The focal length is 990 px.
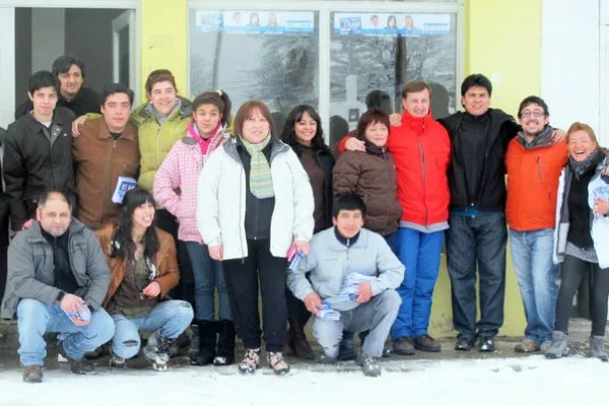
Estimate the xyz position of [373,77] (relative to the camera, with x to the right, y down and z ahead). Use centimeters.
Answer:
(54, -99, 783)

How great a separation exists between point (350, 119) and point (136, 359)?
253 cm

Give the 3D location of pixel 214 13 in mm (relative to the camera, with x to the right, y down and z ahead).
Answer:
(-690, -1454, 7602)

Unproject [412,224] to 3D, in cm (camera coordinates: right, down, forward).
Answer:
(75, 15, 691)

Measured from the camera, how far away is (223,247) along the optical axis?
618 cm

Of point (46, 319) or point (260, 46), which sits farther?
point (260, 46)

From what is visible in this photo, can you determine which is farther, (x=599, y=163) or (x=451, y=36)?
(x=451, y=36)

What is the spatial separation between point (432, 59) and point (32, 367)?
3.89 meters

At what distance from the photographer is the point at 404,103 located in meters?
7.04

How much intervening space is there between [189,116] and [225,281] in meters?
1.20

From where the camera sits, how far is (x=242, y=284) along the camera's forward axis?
20.5 ft

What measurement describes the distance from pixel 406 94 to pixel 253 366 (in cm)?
220

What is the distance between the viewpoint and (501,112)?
23.2 ft

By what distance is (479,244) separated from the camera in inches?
279

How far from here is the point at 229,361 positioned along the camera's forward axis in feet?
21.4

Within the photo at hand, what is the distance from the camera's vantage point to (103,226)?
21.8 ft

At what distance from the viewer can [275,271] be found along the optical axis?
6.27 m

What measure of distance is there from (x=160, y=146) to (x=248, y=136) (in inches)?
28.8

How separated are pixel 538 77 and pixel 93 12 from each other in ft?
11.2

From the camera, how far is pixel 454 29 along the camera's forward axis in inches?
309
